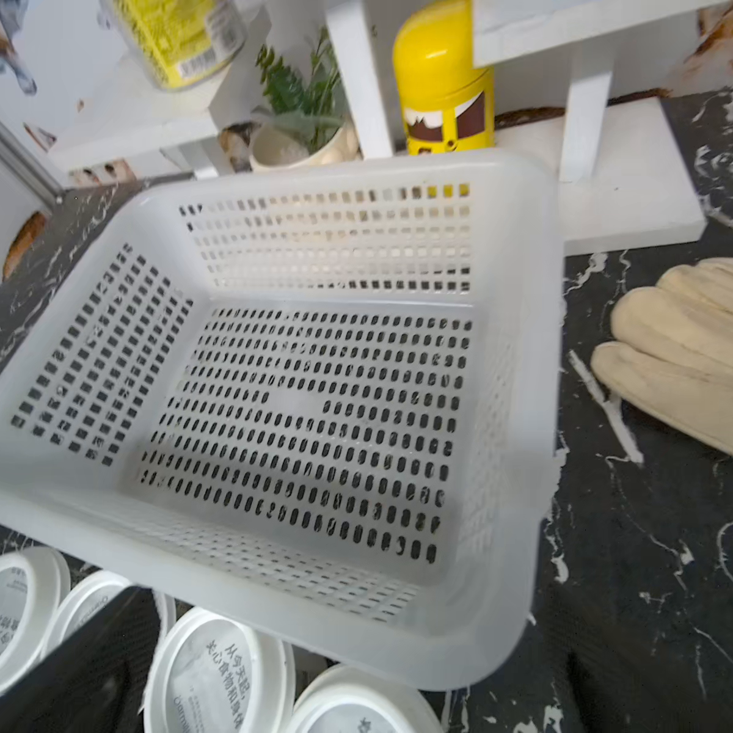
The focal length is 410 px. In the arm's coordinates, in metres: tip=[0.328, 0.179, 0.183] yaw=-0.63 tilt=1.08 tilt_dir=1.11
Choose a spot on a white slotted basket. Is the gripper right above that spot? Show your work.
White slotted basket: at (263, 423)
Spot straight below the gripper: (405, 628)
Error right in the picture ≈ -0.123 m
Error up in the picture ≈ 0.140 m
Picture right, in the arm's axes = (cos(yaw), sin(yaw)) = (cos(-0.63), sin(-0.63)) = (0.808, -0.589)
Picture up, in the arm's axes = (-sin(yaw), cos(yaw)) = (0.589, 0.808)
Move = error right · picture right + error up · picture up = -0.123 · (0.808, -0.589) + 0.140 · (0.589, 0.808) = (-0.017, 0.186) m
Target = tip + move = (0.328, 0.179) + (-0.017, 0.186) = (0.311, 0.365) m
Distance to move = √((-0.017)² + 0.186²) = 0.187 m
Lined up (within 0.02 m)? 0.187 ≥ 0.02, so no
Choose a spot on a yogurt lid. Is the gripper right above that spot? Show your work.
Yogurt lid: at (2, 612)
Spot straight below the gripper: (405, 628)
Error right in the picture ≈ -0.251 m
Error up in the picture ≈ 0.014 m
Picture right, in the arm's axes = (cos(yaw), sin(yaw)) = (cos(-0.63), sin(-0.63)) = (0.808, -0.589)
Picture up, in the arm's axes = (-sin(yaw), cos(yaw)) = (0.589, 0.808)
Move = error right · picture right + error up · picture up = -0.251 · (0.808, -0.589) + 0.014 · (0.589, 0.808) = (-0.195, 0.159) m
Target = tip + move = (0.328, 0.179) + (-0.195, 0.159) = (0.133, 0.338) m
Distance to move = √((-0.195)² + 0.159²) = 0.252 m
Lined up (within 0.02 m)? 0.252 ≥ 0.02, so no
